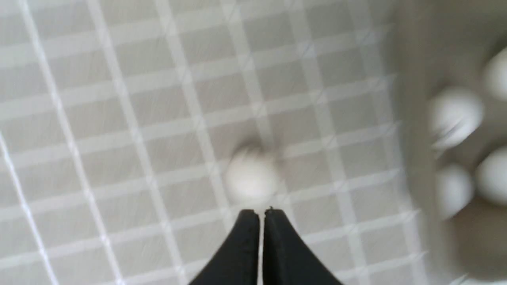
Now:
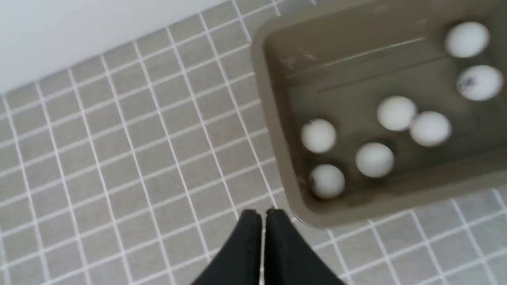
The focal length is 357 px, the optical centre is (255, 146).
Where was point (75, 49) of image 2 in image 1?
out of view
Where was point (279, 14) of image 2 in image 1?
out of view
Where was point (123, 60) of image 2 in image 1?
out of view
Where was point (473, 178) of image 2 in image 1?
out of view
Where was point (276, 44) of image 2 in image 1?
out of view
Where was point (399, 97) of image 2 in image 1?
out of view
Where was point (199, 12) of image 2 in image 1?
out of view
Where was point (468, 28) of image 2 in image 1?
out of view
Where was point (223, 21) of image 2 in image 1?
out of view
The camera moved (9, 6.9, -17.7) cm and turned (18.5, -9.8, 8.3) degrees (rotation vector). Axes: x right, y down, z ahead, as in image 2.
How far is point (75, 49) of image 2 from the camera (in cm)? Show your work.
In image 1: out of view, so can't triangulate
Depth ≈ 47.2 cm
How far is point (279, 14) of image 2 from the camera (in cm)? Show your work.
In image 1: out of view, so can't triangulate
Depth ≈ 46.3 cm
